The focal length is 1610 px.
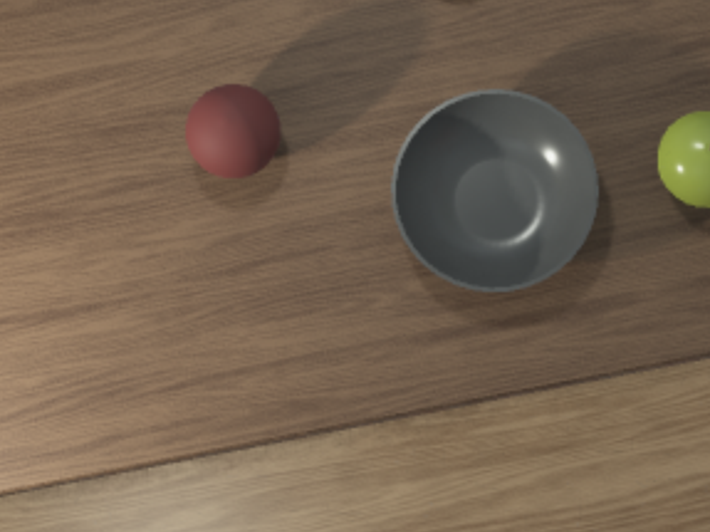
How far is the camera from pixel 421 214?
112.8 cm

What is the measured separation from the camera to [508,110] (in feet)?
3.689

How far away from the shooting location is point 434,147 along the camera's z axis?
3.716ft

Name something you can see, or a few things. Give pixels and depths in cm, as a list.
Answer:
- bowl (496,191): 113.6 cm

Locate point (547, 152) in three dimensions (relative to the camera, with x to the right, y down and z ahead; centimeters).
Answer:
(13.6, -8.0, 112.9)

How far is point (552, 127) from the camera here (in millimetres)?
1117

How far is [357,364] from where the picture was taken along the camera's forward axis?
1.132 meters

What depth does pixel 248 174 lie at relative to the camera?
1127 millimetres

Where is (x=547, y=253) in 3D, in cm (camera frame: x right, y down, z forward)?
(13.3, -0.8, 111.2)

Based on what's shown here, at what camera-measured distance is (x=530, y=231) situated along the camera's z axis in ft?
3.705

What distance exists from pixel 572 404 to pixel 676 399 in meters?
0.117

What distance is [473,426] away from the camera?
182.9 cm

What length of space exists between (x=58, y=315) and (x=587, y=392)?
819 mm

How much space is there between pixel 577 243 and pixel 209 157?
259mm
